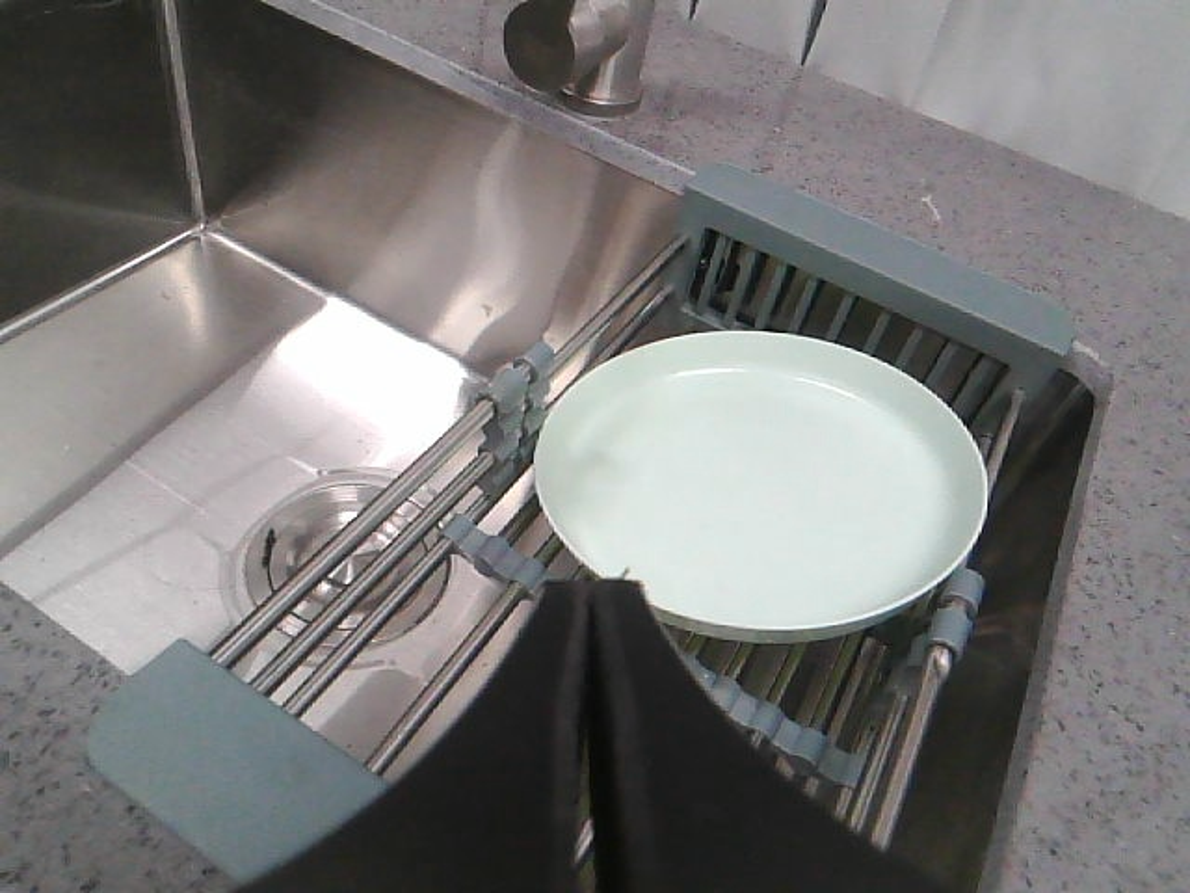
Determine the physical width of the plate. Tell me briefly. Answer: Just about 0.167 meters.
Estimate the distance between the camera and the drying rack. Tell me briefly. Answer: Estimated at 0.448 meters.
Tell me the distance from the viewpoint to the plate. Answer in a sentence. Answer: I'd estimate 0.374 meters.
